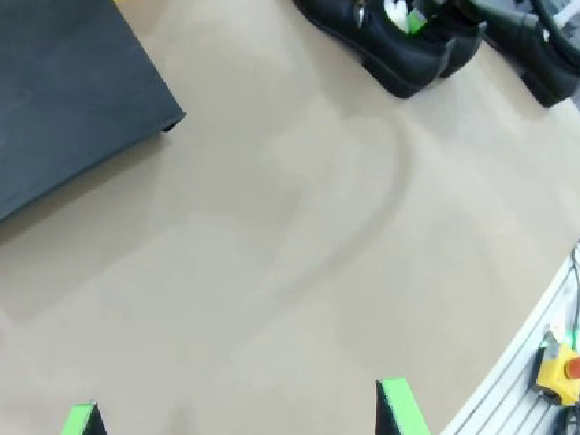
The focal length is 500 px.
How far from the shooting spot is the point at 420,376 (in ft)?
1.59

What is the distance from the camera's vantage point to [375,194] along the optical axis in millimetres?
548

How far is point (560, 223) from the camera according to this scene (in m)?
0.68

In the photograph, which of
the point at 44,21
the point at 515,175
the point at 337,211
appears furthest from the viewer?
the point at 515,175

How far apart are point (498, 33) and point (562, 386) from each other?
1.891 feet

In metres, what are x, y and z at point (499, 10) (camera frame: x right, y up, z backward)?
(0.361, 0.354, -0.745)

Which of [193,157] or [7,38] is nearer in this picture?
[7,38]

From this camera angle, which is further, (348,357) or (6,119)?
(348,357)

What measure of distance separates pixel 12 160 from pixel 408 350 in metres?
0.41

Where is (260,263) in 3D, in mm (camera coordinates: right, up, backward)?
(-27, -43, -464)

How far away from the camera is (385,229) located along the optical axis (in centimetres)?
53.6

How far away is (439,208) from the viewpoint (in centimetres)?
58.0

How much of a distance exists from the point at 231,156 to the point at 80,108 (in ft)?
0.55

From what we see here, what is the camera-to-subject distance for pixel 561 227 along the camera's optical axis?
2.210ft

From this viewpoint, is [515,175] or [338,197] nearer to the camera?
[338,197]

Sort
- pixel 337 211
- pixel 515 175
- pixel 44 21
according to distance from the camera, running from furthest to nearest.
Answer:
pixel 515 175 > pixel 337 211 > pixel 44 21

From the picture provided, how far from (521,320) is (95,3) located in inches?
23.28

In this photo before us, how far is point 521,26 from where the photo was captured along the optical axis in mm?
721

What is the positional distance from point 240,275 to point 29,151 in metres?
0.22

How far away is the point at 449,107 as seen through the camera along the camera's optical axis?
0.66 metres

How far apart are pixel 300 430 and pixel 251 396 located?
5.6 centimetres

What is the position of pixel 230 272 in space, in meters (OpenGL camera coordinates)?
(-0.054, -0.050, -0.448)

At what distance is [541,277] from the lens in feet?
2.02
